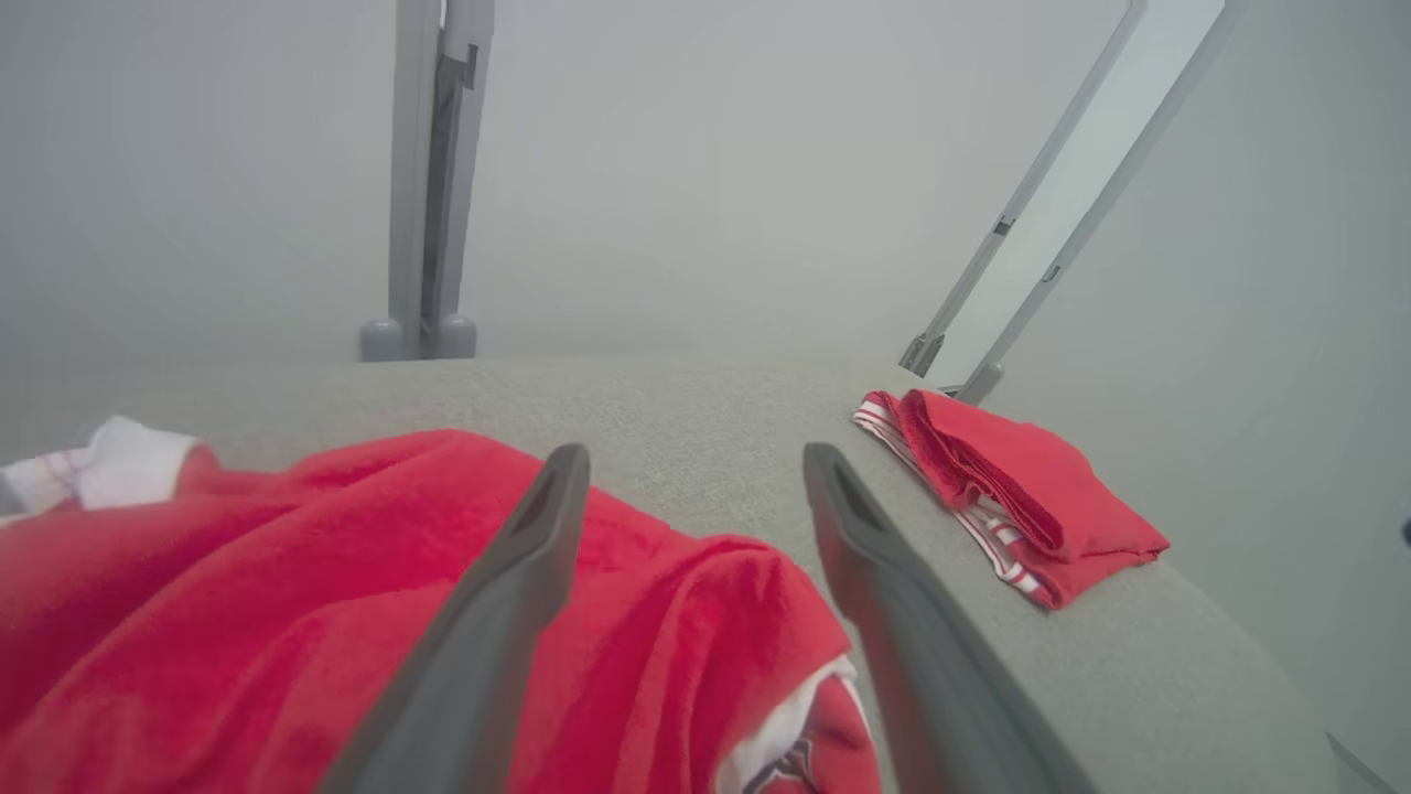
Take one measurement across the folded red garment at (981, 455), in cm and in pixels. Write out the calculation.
Real size: about 16.7 cm
Opposite edges: (916, 389), (1103, 579)
Size in pixels = sqrt((1103 - 916)^2 + (579 - 389)^2) = 267 px
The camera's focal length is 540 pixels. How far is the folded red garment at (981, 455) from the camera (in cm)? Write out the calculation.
Depth = focal length * real size / size in pixels = 540 * 16.7 / 267 = 33.8 cm
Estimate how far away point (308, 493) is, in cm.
13.5
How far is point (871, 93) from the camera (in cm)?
67.4
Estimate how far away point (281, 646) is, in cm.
10.7
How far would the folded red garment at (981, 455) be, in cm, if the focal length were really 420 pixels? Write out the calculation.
Depth = focal length * real size / size in pixels = 420 * 16.7 / 267 = 26.3 cm
